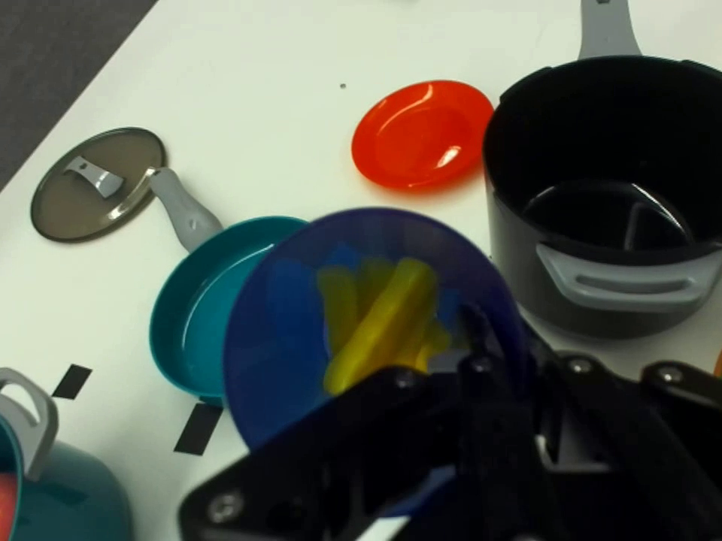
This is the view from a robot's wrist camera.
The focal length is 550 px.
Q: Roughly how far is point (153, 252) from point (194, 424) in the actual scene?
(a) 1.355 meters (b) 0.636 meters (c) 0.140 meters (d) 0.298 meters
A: (c)
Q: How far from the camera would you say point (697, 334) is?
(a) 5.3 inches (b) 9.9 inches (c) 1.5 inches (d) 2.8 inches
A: (b)
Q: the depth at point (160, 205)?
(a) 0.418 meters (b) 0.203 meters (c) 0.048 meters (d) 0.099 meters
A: (a)
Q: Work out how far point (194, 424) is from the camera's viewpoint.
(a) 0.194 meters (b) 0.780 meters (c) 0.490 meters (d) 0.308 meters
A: (d)
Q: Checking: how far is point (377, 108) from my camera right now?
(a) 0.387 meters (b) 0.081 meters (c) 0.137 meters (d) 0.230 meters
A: (a)
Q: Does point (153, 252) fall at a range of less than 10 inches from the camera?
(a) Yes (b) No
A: (b)
